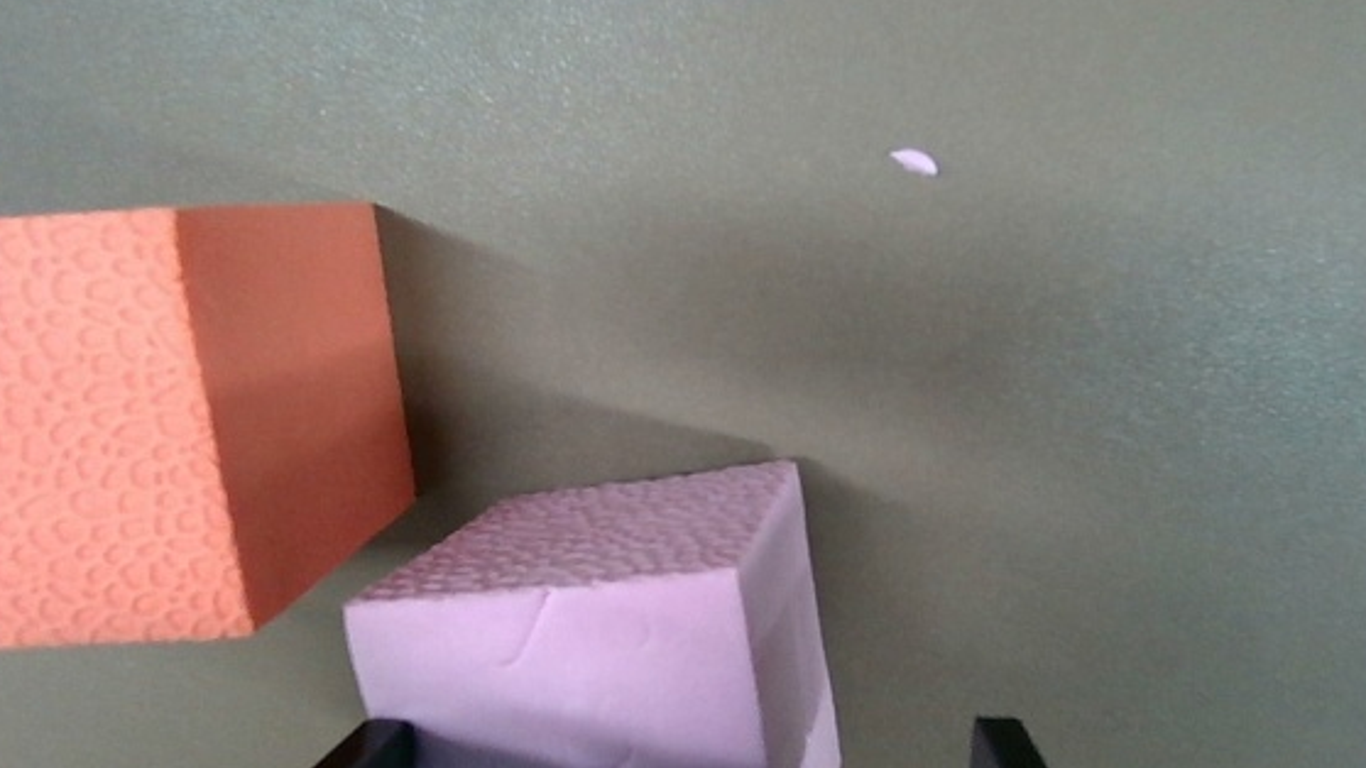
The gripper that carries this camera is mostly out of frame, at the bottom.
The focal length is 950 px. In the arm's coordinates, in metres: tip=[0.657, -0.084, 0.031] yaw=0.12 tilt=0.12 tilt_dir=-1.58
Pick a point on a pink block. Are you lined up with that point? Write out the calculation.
Pink block: pixel (603, 654)
Where the gripper would land: (694, 765)
Gap right in the image ≈ -0.010 m
Gap up in the image ≈ 0.032 m
Image right, in the arm's axes = (cos(yaw), sin(yaw)) = (cos(0.12), sin(0.12)) = (0.993, 0.120)
Image up, in the arm's axes = (-sin(yaw), cos(yaw)) = (-0.120, 0.993)
Move = gap right × image right + gap up × image up = -0.010 × (0.993, 0.120) + 0.032 × (-0.120, 0.993) = (-0.014, 0.031) m
Goal = tip + move = (0.657, -0.084) + (-0.014, 0.031) = (0.643, -0.053) m
Distance to move = √((-0.014)² + 0.031²) = 0.034 m
Lined up (within 0.02 m)? 0.034 ≥ 0.02, so no
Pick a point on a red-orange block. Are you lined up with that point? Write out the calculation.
Red-orange block: pixel (189, 446)
Where the gripper would land: (694, 765)
Gap right in the image ≈ -0.063 m
Gap up in the image ≈ 0.065 m
Image right, in the arm's axes = (cos(yaw), sin(yaw)) = (cos(0.12), sin(0.12)) = (0.993, 0.120)
Image up, in the arm's axes = (-sin(yaw), cos(yaw)) = (-0.120, 0.993)
Move = gap right × image right + gap up × image up = -0.063 × (0.993, 0.120) + 0.065 × (-0.120, 0.993) = (-0.070, 0.057) m
Goal = tip + move = (0.657, -0.084) + (-0.070, 0.057) = (0.587, -0.027) m
Distance to move = √((-0.070)² + 0.057²) = 0.090 m
Lined up (within 0.02 m)? 0.090 ≥ 0.02, so no
